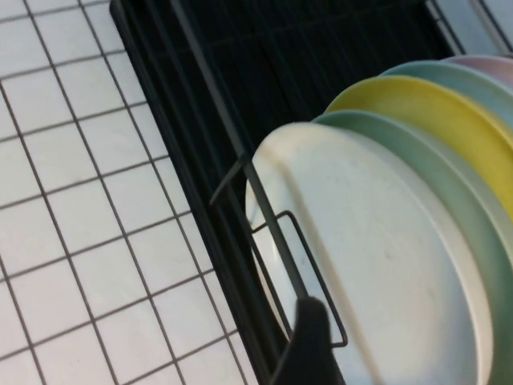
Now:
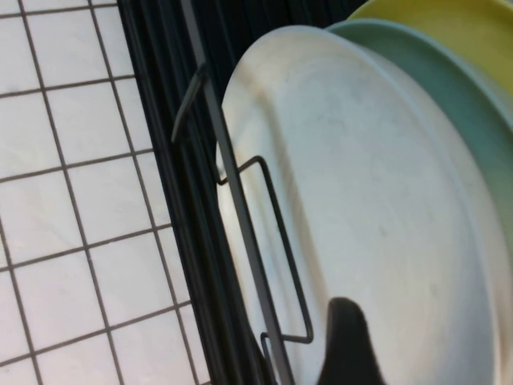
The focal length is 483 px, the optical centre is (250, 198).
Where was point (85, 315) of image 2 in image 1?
[155, 352]
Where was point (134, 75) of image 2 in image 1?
[169, 153]
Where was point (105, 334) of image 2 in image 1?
[173, 365]
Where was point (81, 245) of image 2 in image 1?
[145, 295]
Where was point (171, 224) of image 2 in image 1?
[213, 269]
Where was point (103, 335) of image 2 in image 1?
[172, 366]
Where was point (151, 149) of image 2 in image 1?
[190, 211]
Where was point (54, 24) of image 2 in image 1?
[103, 122]
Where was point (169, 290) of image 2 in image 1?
[219, 324]
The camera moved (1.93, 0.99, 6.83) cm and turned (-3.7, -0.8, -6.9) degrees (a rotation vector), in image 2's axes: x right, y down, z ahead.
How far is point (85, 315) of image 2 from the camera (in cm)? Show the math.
Same point in image 1: (155, 352)
Lens distortion: small
Corrected for the turn = (155, 352) rotated by (3.7, 0.8, 6.9) degrees = (148, 306)
Disparity in x = 148 − 85 = 63 px
Pixels from centre = 148 − 250 = -102 px
Depth = (focal length × move right − pixels from centre × move ahead) ÷ disparity = (483 × 1.93 − (-102) × 6.83) ÷ 63 = (932.19 − (-696.66)) ÷ 63 = 1628.85 ÷ 63 = 25.9 cm
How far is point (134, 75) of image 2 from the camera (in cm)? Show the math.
Same point in image 1: (169, 153)
Lens distortion: small
Corrected for the turn = (169, 153) rotated by (3.7, 0.8, 6.9) degrees = (183, 112)
Disparity in x = 183 − 134 = 49 px
Pixels from centre = 183 − 250 = -67 px
Depth = (focal length × move right − pixels from centre × move ahead) ÷ disparity = (483 × 1.93 − (-67) × 6.83) ÷ 49 = (932.19 − (-457.61)) ÷ 49 = 1389.8 ÷ 49 = 28.4 cm
